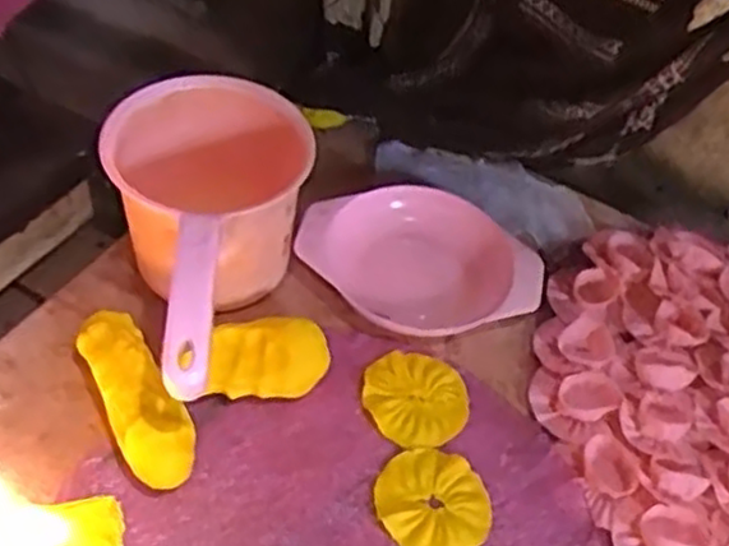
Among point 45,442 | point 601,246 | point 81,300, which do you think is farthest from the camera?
point 601,246

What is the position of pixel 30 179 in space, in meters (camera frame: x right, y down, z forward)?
(-0.301, -0.083, 0.809)

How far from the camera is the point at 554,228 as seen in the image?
2.561 ft

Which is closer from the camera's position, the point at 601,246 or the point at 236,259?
the point at 236,259

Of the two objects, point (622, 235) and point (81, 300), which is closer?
point (81, 300)

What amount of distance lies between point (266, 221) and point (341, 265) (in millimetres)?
100

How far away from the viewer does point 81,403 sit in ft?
2.00

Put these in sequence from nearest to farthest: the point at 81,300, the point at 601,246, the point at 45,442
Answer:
the point at 45,442 → the point at 81,300 → the point at 601,246

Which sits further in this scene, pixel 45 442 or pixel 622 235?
pixel 622 235

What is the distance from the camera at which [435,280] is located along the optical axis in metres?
0.69

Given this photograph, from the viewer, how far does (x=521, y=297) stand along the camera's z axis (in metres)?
0.67

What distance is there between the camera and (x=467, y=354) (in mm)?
671

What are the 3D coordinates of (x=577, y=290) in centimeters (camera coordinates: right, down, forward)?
(17.3, 1.5, 71.4)

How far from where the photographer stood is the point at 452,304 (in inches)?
26.79

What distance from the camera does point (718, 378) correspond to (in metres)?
0.66

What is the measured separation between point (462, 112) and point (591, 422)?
317mm

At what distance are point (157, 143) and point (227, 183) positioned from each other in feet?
0.19

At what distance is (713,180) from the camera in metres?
0.89

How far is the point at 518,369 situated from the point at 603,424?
76 millimetres

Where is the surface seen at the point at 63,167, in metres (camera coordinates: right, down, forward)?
(-0.279, -0.096, 0.832)

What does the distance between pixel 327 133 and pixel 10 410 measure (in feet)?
1.19

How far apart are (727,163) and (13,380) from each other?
678mm

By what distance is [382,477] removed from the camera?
589 mm
